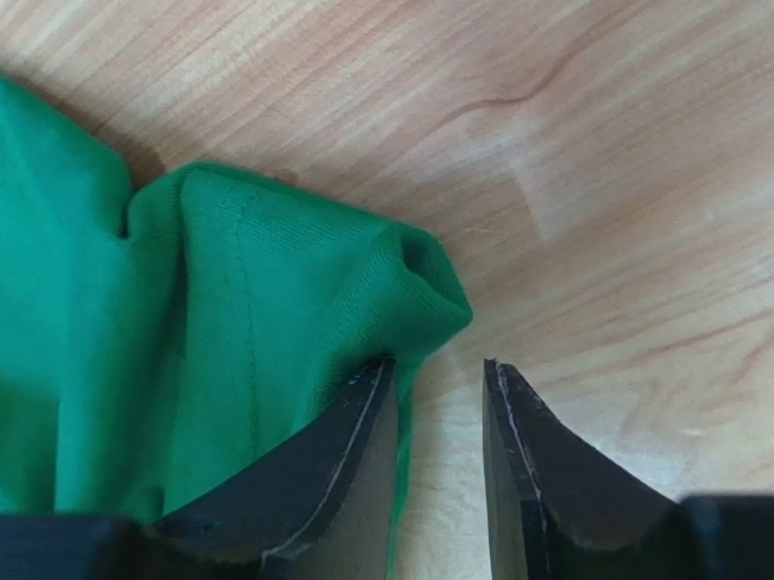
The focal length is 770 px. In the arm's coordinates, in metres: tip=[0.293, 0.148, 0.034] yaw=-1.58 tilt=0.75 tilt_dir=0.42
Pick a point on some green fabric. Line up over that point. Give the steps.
Green fabric: at (2, 336)
Going straight down, the gripper lands at: (472, 355)
Error right in the picture ≈ -0.133 m
Error up in the picture ≈ -0.005 m (measured in the arm's xy plane; from this camera angle, the point appears above the landing spot)
Picture right, in the arm's axes = (cos(yaw), sin(yaw)) = (cos(-1.58), sin(-1.58)) = (-0.009, -1.000)
Picture up, in the arm's axes = (-sin(yaw), cos(yaw)) = (1.000, -0.009)
Move = error right * picture right + error up * picture up = -0.133 * (-0.009, -1.000) + (-0.005) * (1.000, -0.009) = (-0.004, 0.133) m
Target = tip + move = (0.293, 0.148) + (-0.004, 0.133) = (0.289, 0.281) m
Distance to move = sqrt((-0.004)^2 + 0.133^2) = 0.133 m
Already lined up (within 0.02 m)? 0.133 >= 0.02, so no
